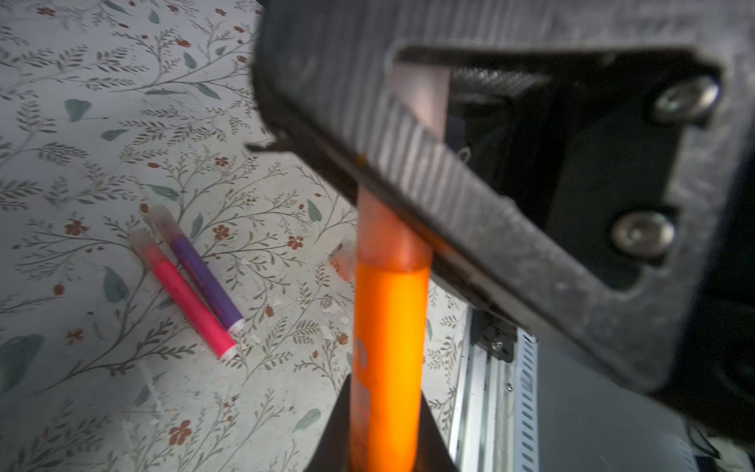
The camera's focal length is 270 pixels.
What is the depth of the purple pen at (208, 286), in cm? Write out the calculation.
Actual span ~ 13.9 cm
Edge pixels: (153, 207), (239, 331)
Span in pixels = sqrt((239 - 153)**2 + (331 - 207)**2) = 151 px
Distance from the camera = focal length * actual span / span in pixels = 270 * 13.9 / 151 = 24.9 cm
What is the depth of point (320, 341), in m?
0.271
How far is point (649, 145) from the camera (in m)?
0.046
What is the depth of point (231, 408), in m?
0.216
